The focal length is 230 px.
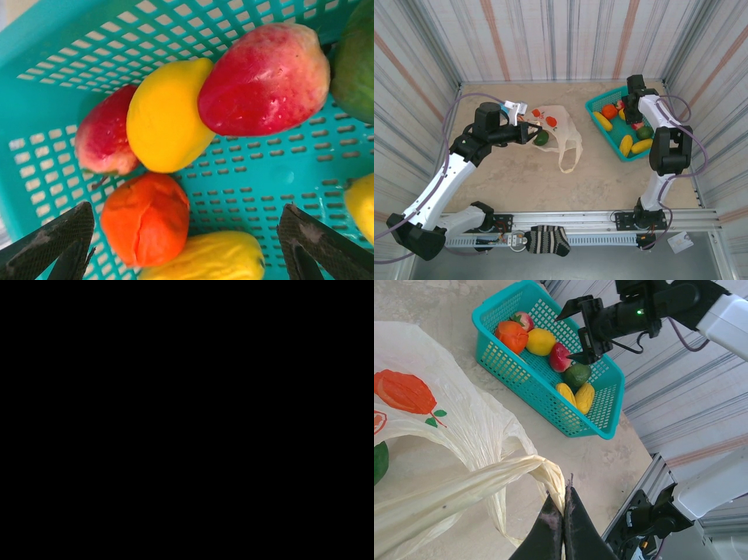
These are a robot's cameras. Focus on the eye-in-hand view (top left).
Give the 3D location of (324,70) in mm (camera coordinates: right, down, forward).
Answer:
(67, -33, 111)

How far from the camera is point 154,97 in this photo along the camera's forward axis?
137 mm

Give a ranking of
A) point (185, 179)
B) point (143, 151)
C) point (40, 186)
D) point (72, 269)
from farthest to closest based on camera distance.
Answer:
point (185, 179)
point (40, 186)
point (143, 151)
point (72, 269)

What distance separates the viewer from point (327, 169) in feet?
0.53

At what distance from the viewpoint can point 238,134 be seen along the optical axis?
127mm

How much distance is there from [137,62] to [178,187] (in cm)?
10.5

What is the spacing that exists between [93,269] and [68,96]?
0.15 meters

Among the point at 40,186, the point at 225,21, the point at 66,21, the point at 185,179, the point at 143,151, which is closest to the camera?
the point at 66,21

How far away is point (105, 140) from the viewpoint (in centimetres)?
16.6

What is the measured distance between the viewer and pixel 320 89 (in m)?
0.11

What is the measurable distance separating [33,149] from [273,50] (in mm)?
176

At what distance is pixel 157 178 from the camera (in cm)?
18.5

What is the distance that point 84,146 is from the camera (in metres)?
0.17

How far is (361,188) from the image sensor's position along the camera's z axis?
132mm

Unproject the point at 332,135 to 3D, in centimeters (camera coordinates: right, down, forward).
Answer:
(10.0, -0.2, 15.6)

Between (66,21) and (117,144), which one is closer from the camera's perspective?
(66,21)

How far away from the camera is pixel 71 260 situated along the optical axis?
3.10 inches

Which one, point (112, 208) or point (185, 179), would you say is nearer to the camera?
point (112, 208)

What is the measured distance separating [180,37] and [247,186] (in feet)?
0.41

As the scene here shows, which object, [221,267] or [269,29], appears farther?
[221,267]

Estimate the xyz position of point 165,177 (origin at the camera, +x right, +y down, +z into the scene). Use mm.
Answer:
(-16, 33, 190)

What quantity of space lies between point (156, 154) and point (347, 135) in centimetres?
12.8

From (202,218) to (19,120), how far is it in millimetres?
170
